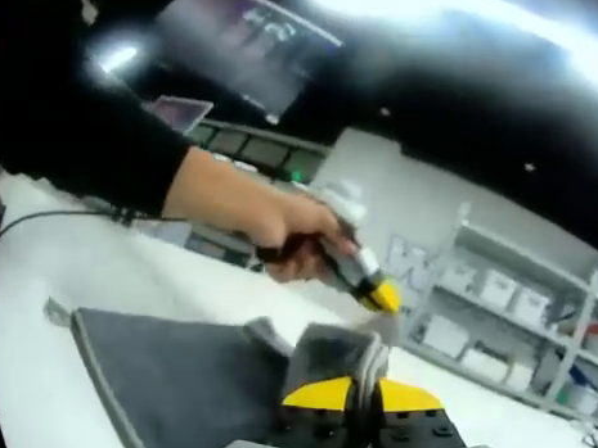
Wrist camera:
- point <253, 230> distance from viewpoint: 12.2 inches
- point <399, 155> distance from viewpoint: 132.3 inches
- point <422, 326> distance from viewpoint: 92.7 inches
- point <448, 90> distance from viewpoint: 94.8 inches
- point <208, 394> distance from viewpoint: 7.9 inches
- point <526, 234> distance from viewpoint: 95.9 inches
